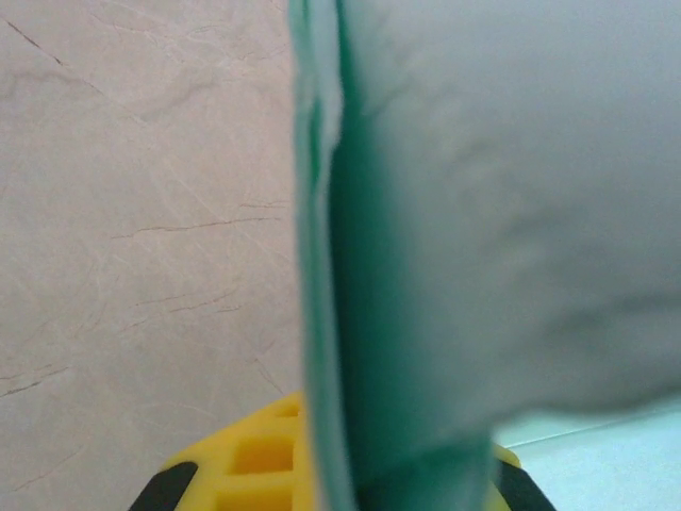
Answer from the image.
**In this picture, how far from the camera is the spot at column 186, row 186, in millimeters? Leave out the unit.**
170

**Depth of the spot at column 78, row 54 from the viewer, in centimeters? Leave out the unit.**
15

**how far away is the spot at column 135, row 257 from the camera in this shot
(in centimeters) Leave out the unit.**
15

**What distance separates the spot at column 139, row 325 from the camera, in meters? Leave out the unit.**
0.15

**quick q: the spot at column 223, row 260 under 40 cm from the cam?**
Yes

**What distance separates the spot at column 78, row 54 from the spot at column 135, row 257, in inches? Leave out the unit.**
3

